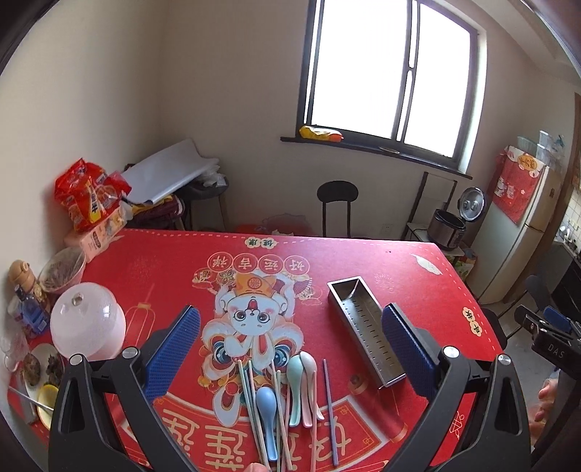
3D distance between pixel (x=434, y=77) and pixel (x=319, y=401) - 76.7 in.
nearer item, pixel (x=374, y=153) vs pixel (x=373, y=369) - Pixel (x=373, y=369).
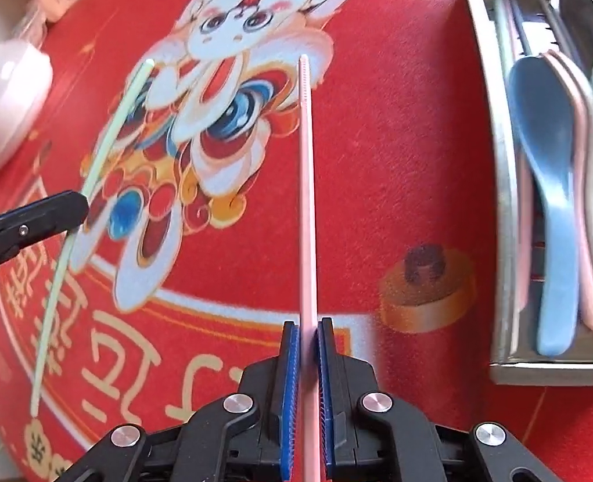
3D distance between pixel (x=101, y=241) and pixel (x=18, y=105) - 11.4 in.
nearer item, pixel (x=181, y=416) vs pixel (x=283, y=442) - Pixel (x=283, y=442).
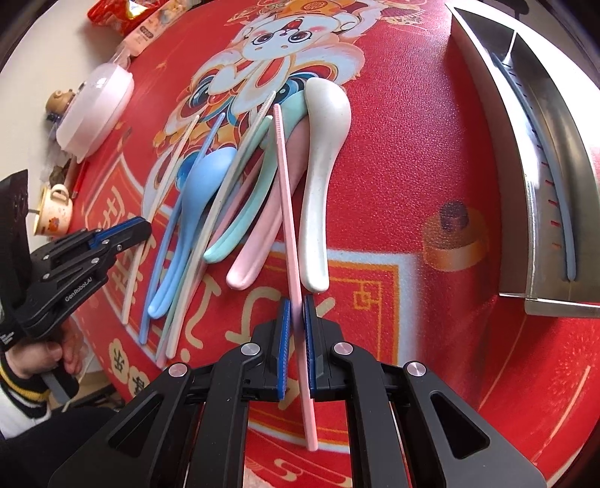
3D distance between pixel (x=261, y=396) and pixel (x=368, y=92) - 7.8 in.
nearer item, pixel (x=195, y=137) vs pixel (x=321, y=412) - Pixel (x=321, y=412).
